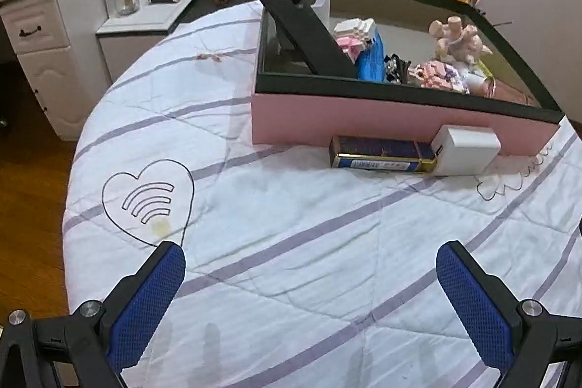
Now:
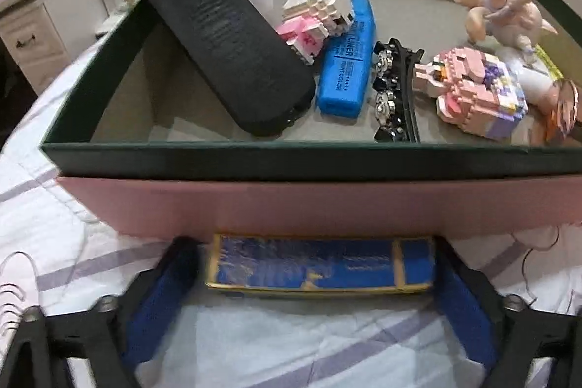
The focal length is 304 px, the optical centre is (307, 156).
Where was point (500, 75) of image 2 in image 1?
[454, 75]
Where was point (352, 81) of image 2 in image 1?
[377, 74]
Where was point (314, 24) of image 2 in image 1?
[358, 42]
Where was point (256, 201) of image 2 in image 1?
[361, 109]
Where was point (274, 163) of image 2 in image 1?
[376, 90]
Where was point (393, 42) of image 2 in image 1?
[394, 56]
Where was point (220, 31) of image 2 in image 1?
[314, 39]
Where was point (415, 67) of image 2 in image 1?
[408, 69]
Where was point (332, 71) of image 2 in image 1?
[366, 68]
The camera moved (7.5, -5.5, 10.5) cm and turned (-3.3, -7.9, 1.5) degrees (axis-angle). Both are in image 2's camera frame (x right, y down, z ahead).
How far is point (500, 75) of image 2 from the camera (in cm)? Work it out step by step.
In image 1: (454, 75)
Lens distortion: too large to triangulate
Estimated depth ≈ 13.2 cm
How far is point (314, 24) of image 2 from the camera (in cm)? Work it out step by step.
In image 1: (358, 42)
Lens distortion: too large to triangulate
Estimated depth ≈ 14.3 cm
